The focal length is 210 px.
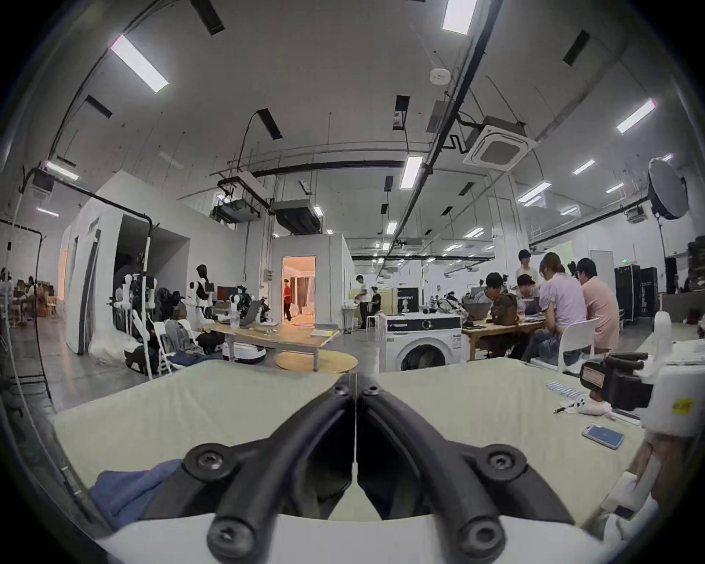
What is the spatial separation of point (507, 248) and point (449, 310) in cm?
567.2

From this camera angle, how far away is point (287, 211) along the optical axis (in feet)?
16.76

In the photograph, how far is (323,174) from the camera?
6.42 m

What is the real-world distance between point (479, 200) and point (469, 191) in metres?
0.81

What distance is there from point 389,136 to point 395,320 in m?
5.26

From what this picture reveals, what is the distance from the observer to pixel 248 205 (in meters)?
5.06

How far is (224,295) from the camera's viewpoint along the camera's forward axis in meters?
4.50

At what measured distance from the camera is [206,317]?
2.89m

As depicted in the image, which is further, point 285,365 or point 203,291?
point 203,291

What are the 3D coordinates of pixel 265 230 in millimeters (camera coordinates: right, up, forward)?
(-2698, 1616, 5976)

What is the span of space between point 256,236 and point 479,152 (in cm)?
600.4

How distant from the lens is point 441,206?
27.497ft

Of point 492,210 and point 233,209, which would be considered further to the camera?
point 492,210

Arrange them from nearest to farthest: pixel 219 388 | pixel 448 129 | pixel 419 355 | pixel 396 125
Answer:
1. pixel 219 388
2. pixel 419 355
3. pixel 448 129
4. pixel 396 125

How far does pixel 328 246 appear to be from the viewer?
6.48 meters

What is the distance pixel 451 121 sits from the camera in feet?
7.76

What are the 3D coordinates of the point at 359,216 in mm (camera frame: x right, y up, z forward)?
(285, 2919, 8914)

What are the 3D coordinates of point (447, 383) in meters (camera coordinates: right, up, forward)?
(0.448, -0.480, 0.855)

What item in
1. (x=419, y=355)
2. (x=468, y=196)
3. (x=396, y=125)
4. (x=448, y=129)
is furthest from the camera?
(x=468, y=196)

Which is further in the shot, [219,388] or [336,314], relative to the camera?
[336,314]

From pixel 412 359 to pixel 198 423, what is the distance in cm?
137.1

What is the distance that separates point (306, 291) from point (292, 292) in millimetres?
454

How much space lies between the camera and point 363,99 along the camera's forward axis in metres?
3.43
